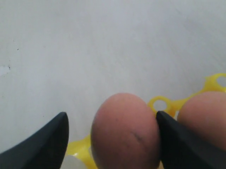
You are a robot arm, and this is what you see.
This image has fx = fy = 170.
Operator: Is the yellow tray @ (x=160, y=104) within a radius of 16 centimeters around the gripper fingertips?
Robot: Yep.
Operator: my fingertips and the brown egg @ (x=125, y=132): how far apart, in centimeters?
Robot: 3.0 centimeters.
